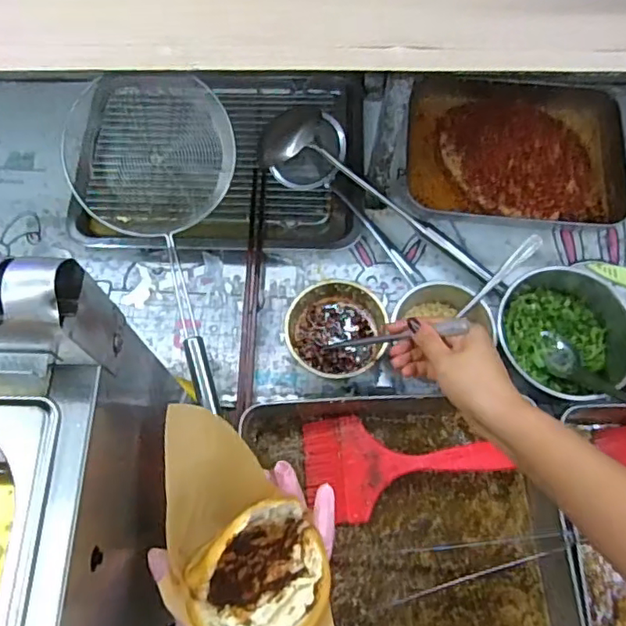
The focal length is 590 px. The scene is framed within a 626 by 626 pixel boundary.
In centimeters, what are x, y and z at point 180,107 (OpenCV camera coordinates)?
(-15.7, -24.3, 67.4)

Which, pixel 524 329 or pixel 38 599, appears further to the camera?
pixel 524 329

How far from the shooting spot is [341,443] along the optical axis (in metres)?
0.591

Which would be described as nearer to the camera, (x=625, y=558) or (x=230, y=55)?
(x=625, y=558)

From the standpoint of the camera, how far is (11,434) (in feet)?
1.001

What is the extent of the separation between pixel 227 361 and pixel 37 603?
0.370 meters

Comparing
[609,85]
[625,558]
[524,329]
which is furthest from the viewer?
[609,85]

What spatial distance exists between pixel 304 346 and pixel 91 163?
35.0 cm

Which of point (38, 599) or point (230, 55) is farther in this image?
point (230, 55)

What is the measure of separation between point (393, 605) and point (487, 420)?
213 mm

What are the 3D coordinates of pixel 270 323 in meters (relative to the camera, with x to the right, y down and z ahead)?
(-0.049, 0.011, 0.662)

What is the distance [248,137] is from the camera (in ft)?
2.284

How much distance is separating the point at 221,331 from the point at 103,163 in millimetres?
257

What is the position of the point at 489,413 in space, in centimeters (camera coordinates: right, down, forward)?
(13.7, 7.7, 46.4)

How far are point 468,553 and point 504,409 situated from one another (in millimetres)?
189

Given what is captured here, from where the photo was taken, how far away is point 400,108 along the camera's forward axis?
530mm

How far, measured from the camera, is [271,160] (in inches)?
27.16

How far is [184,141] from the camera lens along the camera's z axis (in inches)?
26.94

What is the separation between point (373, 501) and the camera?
1.878 feet

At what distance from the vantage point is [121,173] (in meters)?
0.701

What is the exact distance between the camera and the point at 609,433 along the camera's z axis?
60.9 centimetres

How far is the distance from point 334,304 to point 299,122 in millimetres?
220

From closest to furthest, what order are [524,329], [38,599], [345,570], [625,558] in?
[38,599]
[625,558]
[345,570]
[524,329]
